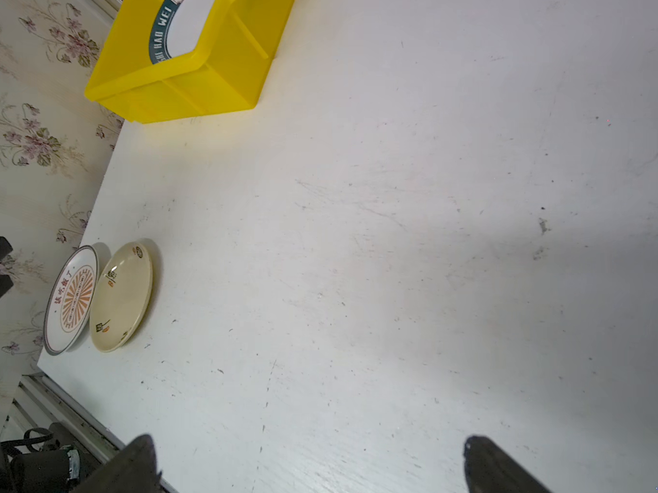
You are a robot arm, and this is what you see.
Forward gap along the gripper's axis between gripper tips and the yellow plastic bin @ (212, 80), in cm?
37.9
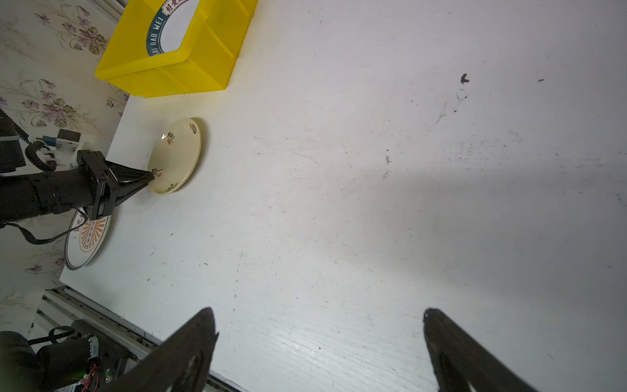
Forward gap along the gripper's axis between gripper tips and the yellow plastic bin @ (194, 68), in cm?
37.4
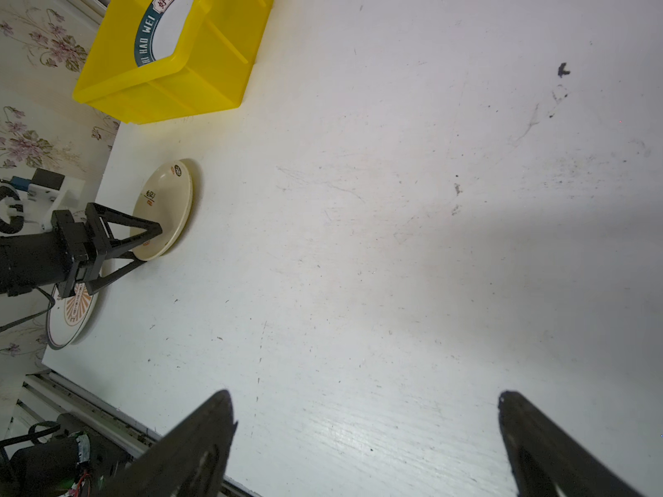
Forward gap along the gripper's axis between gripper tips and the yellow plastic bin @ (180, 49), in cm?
33.8
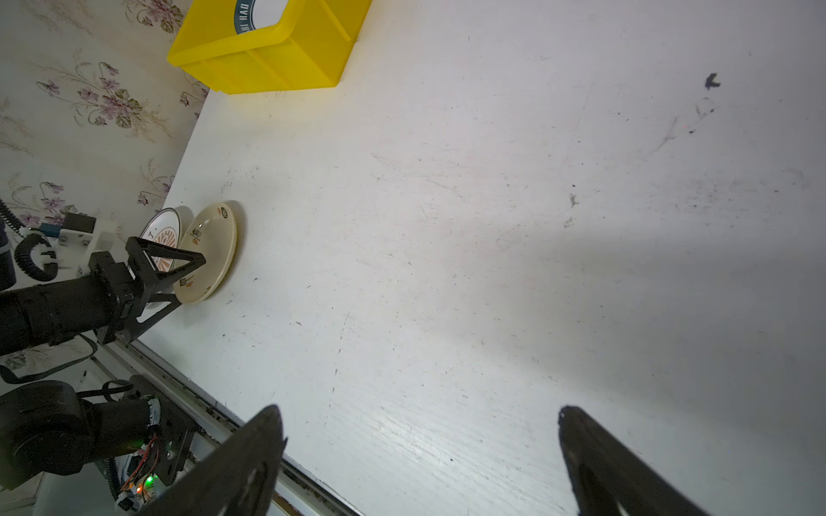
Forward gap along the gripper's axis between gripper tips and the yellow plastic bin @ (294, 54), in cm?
37.8
